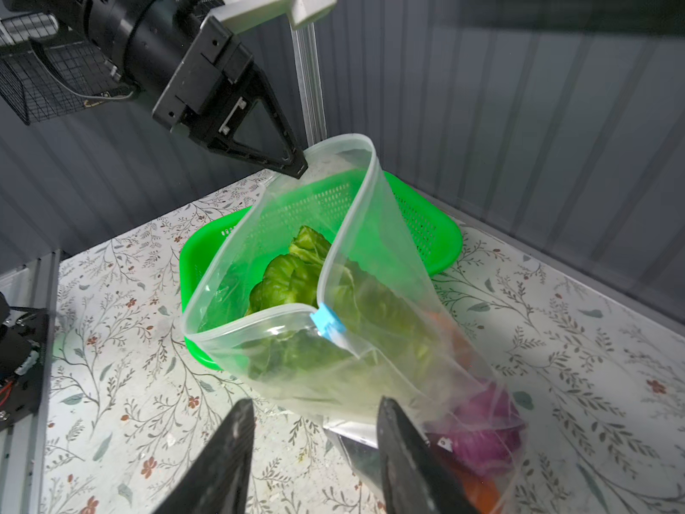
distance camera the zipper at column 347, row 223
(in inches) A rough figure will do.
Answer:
Approx. 6 inches
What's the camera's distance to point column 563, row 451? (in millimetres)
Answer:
Approx. 314 millimetres
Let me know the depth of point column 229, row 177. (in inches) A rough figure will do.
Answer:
Approx. 31 inches
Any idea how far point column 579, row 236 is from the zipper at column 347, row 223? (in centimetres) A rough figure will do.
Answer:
Approx. 47 centimetres
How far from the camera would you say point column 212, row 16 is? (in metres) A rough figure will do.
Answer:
Approx. 0.15 metres
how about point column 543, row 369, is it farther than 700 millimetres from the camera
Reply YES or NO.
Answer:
NO
